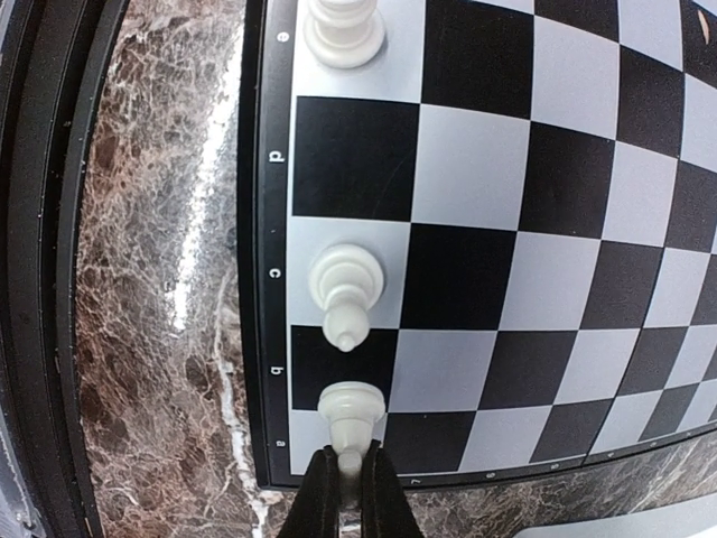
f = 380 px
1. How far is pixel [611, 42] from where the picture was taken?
approx. 0.08 m
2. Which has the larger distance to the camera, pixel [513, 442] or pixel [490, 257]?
pixel [513, 442]
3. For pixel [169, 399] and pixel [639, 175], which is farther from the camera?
pixel [169, 399]
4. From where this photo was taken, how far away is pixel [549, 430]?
approx. 0.13 m
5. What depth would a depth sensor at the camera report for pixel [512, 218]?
approx. 0.10 m
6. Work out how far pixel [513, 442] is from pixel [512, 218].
approx. 0.09 m
